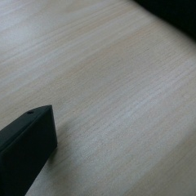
the camera and the point at (143, 104) more than 4 centimeters apart? True or false? -> true
Tell me the distance from the viewpoint to the point at (156, 24). Give it in cm. -> 14.2 centimeters
Could you estimate how far the point at (99, 158) is from the camera, in cm? -> 9.8 centimeters
does the camera sit more than 20 centimeters from the point at (32, 104)
True or false? -> false
If you stretched a string from the point at (99, 158) straight to the point at (143, 104), how long would it be, in cm? -> 4.2 centimeters
